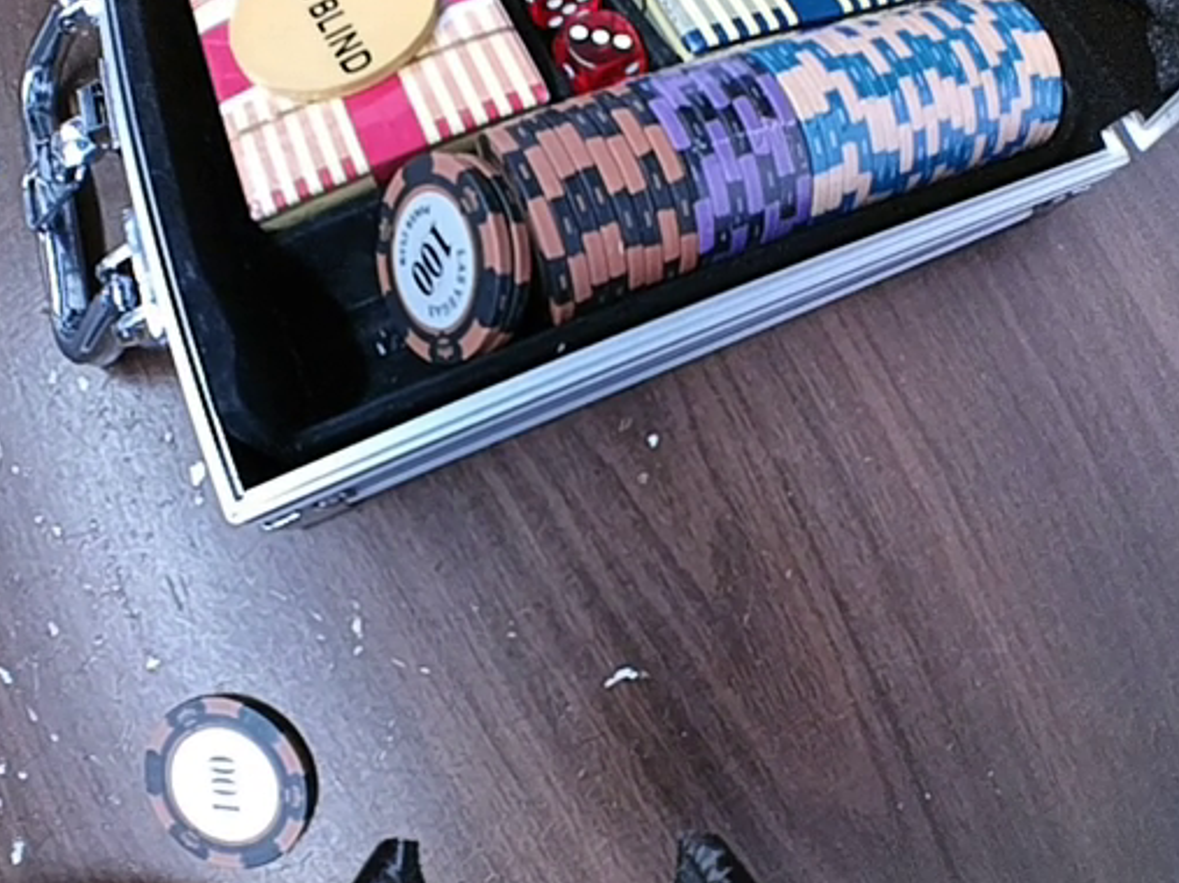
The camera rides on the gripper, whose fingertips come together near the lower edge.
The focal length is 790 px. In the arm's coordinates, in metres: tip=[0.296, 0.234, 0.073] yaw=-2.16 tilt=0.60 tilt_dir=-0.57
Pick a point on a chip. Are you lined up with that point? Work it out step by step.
Chip: pixel (231, 770)
Spot straight below the gripper: (554, 773)
Gap right in the picture ≈ -0.070 m
Gap up in the picture ≈ -0.002 m
Picture right, in the arm's axes = (cos(yaw), sin(yaw)) = (cos(-2.16), sin(-2.16)) = (-0.556, -0.831)
Picture up, in the arm's axes = (-sin(yaw), cos(yaw)) = (0.831, -0.556)
Move = gap right × picture right + gap up × picture up = -0.070 × (-0.556, -0.831) + (-0.002) × (0.831, -0.556) = (0.037, 0.059) m
New position = tip + move = (0.296, 0.234) + (0.037, 0.059) = (0.333, 0.293) m
Length of the move = √(0.037² + 0.059²) = 0.070 m
Lined up (within 0.02 m)? 0.070 ≥ 0.02, so no
